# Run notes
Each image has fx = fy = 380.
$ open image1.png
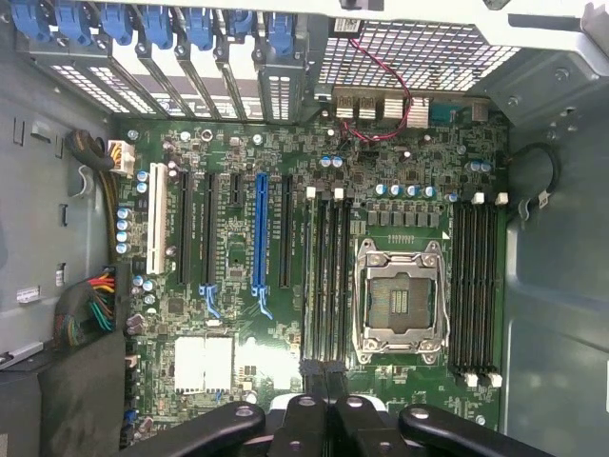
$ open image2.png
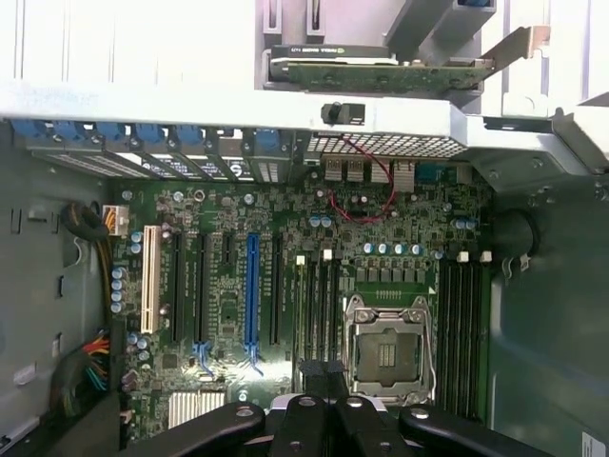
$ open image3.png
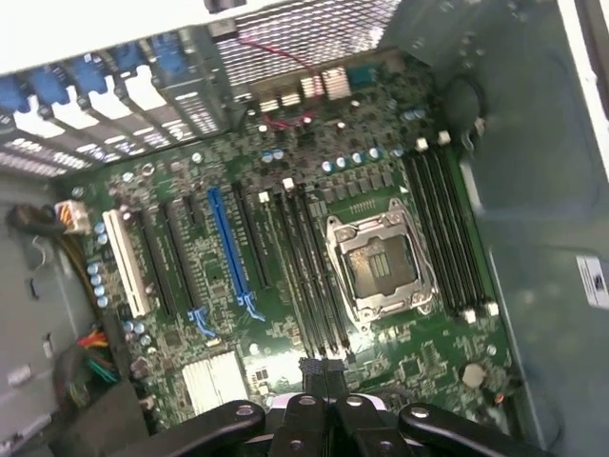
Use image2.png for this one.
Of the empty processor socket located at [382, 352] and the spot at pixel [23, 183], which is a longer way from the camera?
empty processor socket located at [382, 352]
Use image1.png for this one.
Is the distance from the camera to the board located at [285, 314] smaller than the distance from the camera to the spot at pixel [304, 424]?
No
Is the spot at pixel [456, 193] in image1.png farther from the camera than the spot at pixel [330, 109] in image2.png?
Yes
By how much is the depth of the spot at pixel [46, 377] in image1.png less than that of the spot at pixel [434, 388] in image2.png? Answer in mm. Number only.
130
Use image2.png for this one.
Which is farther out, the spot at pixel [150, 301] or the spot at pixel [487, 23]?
spot at pixel [487, 23]
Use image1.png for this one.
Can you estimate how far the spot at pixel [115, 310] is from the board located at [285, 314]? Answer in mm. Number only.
131
